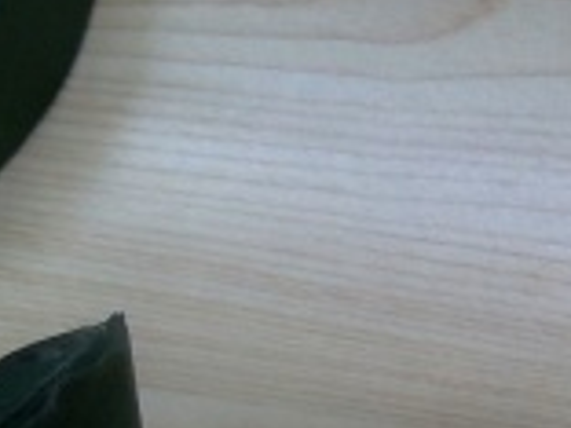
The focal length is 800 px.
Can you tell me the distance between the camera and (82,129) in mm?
188

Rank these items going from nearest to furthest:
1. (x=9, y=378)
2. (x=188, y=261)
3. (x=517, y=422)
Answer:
(x=9, y=378), (x=517, y=422), (x=188, y=261)

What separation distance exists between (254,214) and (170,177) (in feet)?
0.065

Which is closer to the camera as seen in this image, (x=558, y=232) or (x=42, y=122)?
(x=558, y=232)

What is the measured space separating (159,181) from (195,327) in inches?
1.28

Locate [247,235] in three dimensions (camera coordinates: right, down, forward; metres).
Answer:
(-0.007, 0.005, 0.177)

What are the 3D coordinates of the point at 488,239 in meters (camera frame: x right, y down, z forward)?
(0.043, 0.005, 0.165)

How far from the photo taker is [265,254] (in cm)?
17.5

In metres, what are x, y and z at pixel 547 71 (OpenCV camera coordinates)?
(0.056, -0.031, 0.168)

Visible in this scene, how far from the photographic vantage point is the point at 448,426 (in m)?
0.161

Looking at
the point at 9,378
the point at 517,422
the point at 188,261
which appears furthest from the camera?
the point at 188,261

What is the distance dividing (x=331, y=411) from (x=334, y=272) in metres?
0.029

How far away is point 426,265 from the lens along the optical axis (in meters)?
0.167

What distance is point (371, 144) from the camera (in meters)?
0.174

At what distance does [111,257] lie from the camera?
0.598 ft

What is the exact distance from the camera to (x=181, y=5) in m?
0.188

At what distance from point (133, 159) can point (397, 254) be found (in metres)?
0.060

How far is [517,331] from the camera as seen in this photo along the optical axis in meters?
0.161

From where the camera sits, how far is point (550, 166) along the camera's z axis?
6.47 inches

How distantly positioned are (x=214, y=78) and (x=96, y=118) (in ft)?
0.088

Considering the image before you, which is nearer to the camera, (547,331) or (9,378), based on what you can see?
(9,378)
